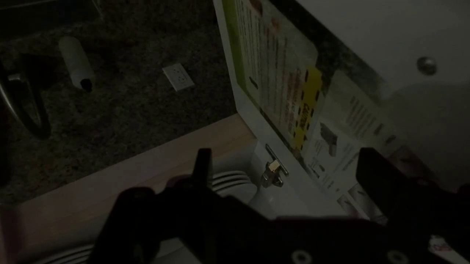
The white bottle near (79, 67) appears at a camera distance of 77.3 centimeters.
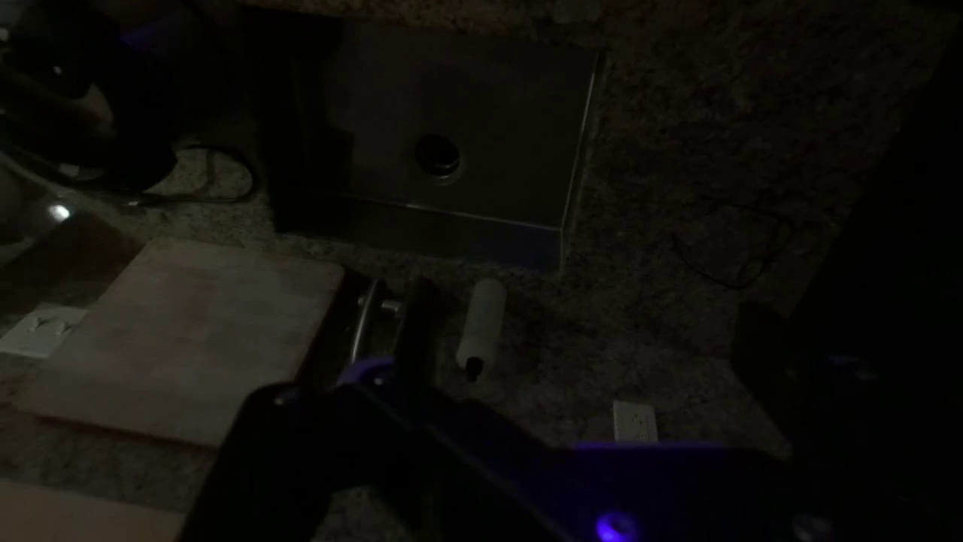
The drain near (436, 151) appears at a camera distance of 103.3 centimeters.
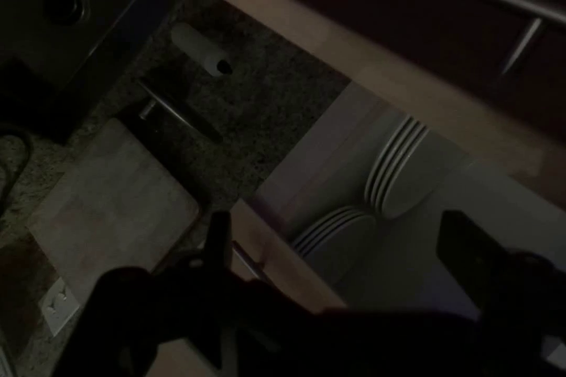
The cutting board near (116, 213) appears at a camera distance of 92.4 centimeters.
